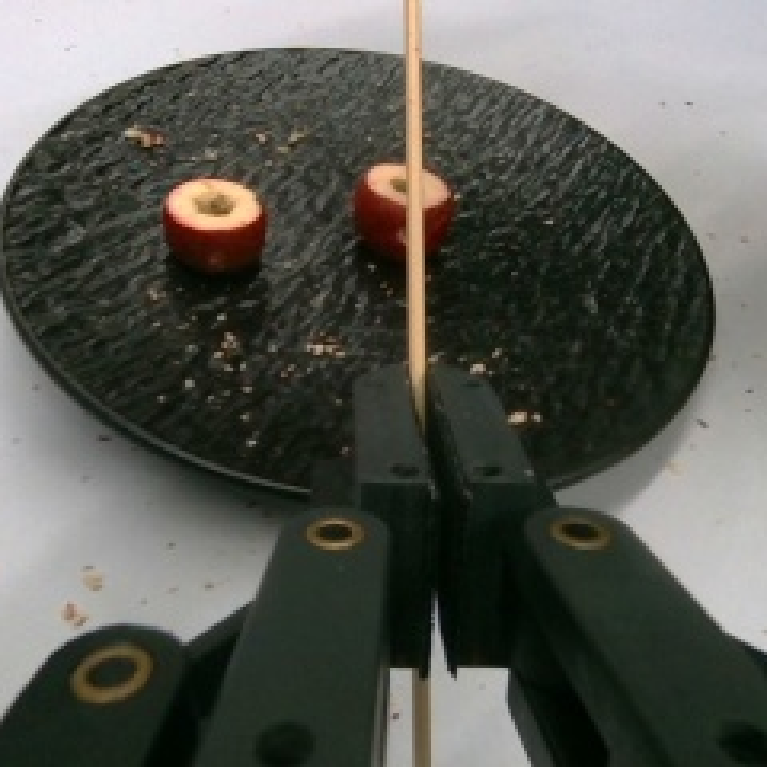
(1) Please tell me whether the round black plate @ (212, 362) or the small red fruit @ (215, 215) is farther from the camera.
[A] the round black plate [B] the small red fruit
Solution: B
